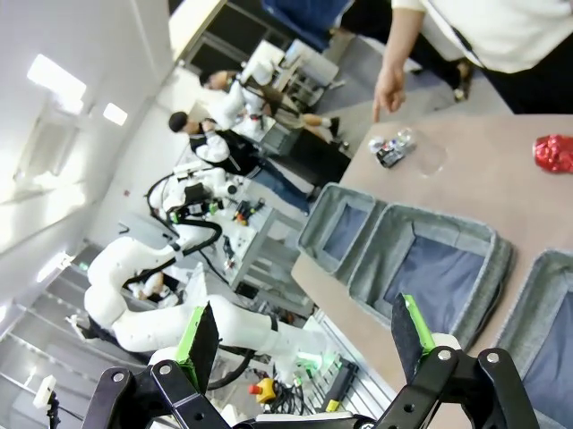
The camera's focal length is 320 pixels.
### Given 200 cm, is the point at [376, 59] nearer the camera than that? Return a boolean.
false

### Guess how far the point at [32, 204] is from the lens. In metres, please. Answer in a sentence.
The camera sees the point at [32, 204] at a depth of 2.646 m.

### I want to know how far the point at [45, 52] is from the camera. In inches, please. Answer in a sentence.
The camera is separated from the point at [45, 52] by 67.1 in.

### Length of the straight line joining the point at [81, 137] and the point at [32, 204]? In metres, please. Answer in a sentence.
distance from the point at [81, 137] to the point at [32, 204] is roughly 1.073 m

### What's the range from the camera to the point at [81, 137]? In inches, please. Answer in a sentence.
The point at [81, 137] appears at a camera distance of 130.1 in.

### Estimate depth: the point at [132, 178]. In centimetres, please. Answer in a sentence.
The point at [132, 178] has a depth from the camera of 579.0 cm.

